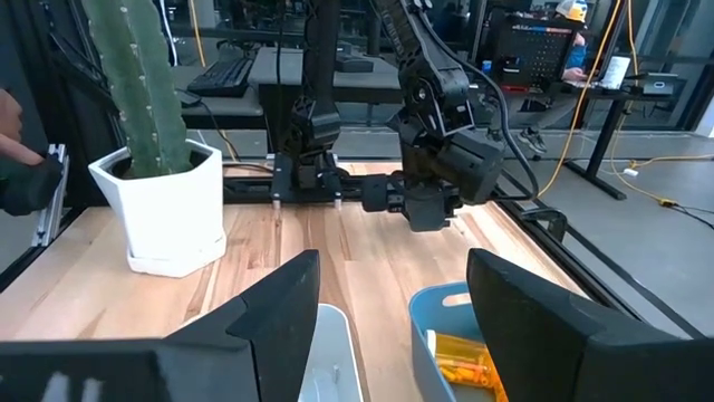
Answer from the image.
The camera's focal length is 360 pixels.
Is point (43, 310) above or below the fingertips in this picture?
In the picture, point (43, 310) is below the fingertips.
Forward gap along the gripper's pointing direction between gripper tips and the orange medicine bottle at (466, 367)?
17.5 cm or so.
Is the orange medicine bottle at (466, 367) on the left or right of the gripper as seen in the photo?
Pretty sure it's right.
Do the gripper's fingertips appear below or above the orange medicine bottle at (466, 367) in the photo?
The gripper's fingertips appear above the orange medicine bottle at (466, 367) in the photo.
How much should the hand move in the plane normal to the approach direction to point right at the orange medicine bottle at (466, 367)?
Move 8.6 cm to the right and 21.7 cm down.
